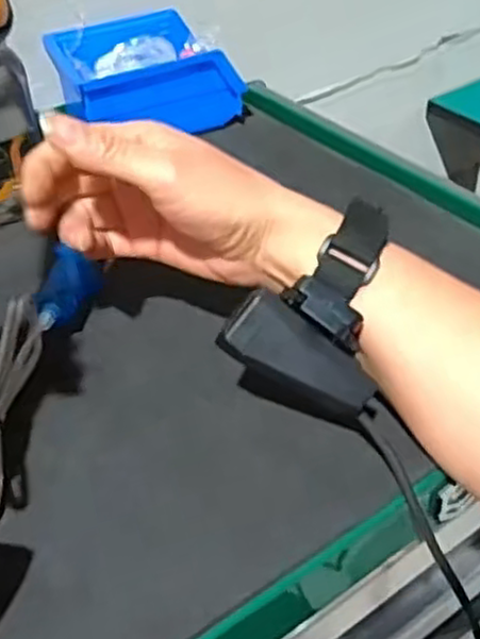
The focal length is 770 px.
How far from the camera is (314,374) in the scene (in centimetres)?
34.1

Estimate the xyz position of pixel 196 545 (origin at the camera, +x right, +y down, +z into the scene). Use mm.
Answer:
(-20, 103, 346)

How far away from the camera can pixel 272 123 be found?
2.097 ft

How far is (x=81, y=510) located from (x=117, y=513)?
0.058ft

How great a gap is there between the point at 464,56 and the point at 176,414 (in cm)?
75.0

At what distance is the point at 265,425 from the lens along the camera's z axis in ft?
1.30

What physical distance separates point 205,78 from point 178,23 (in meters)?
0.09

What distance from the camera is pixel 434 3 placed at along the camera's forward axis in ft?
2.97

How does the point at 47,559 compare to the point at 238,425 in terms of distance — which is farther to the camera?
the point at 238,425

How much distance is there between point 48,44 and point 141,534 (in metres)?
0.43

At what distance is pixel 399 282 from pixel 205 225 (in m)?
0.09

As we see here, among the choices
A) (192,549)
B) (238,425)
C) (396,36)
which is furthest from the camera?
(396,36)

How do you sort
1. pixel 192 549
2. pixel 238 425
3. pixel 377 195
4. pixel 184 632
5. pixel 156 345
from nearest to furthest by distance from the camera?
pixel 184 632
pixel 192 549
pixel 238 425
pixel 156 345
pixel 377 195

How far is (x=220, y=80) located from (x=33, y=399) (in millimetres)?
322

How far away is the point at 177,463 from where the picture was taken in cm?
38.2

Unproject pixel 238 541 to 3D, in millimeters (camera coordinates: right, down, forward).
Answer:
(-1, 101, 348)

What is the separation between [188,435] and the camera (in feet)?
1.30

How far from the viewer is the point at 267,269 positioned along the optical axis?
0.38 meters

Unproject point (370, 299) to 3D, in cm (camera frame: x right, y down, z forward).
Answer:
(6.0, -0.9, 35.7)

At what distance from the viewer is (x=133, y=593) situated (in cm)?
32.3

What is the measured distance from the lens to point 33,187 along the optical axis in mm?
358

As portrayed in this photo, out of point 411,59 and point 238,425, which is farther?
point 411,59

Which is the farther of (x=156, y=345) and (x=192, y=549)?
(x=156, y=345)
